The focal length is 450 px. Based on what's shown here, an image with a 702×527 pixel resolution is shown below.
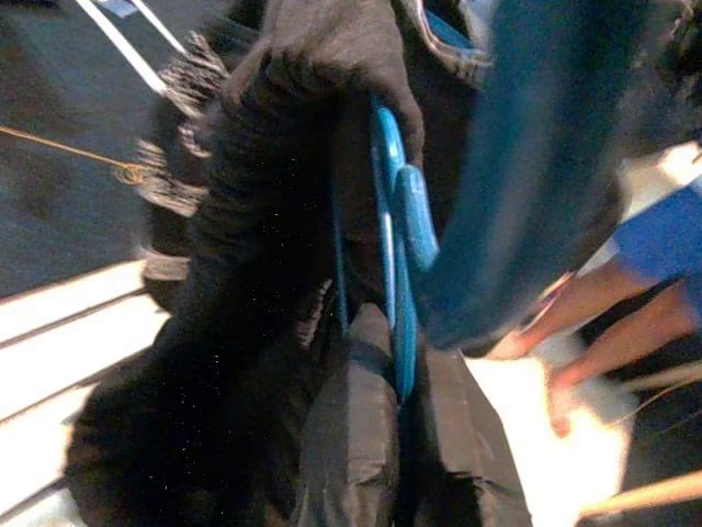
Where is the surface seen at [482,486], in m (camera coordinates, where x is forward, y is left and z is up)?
(0.058, -0.017, -0.029)

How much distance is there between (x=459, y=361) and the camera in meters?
0.076

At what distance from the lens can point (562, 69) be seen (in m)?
0.066

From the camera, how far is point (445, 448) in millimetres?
62

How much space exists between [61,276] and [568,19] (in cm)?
97.8

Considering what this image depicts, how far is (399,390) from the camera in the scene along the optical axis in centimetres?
7.3

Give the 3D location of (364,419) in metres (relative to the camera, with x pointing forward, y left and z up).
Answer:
(0.063, -0.001, -0.022)

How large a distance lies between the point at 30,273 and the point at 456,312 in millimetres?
972

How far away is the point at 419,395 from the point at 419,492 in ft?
0.045

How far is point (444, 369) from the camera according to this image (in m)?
0.072

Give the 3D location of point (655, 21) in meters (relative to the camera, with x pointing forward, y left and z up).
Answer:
(0.065, -0.044, 0.036)

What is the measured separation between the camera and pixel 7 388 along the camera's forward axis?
716mm

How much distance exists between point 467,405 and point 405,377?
0.036ft

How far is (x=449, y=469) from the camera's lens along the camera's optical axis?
59 millimetres

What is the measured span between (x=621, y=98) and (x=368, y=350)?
0.187 ft

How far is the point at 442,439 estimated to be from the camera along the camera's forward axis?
6.3 centimetres

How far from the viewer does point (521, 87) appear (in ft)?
0.232
